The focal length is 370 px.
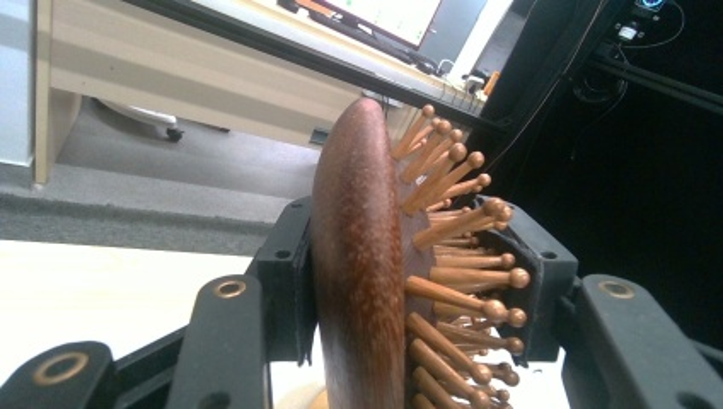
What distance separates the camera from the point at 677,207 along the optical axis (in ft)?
3.392

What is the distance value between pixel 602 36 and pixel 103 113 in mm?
1945

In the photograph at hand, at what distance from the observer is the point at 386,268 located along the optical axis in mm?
67

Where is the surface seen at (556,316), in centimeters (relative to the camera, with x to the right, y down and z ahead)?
(4.2, 2.4, 7.9)

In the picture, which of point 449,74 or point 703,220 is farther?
point 449,74

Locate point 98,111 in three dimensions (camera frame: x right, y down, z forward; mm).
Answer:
(-1142, -401, 1589)

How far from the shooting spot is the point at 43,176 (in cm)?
112.0

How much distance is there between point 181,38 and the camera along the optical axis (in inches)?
41.38

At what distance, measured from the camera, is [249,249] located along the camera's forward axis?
130.4 centimetres

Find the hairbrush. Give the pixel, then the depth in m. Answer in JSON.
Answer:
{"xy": [375, 280], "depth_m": 0.067}

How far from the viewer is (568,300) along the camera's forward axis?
0.078m

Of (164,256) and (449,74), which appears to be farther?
(449,74)

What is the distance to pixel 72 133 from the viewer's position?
4.574 ft

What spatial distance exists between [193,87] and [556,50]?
115.9cm

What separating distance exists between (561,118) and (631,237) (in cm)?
44.6

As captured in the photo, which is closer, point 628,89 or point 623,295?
point 623,295

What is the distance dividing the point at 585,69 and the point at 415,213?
1393 mm

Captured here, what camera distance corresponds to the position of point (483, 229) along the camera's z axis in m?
0.090
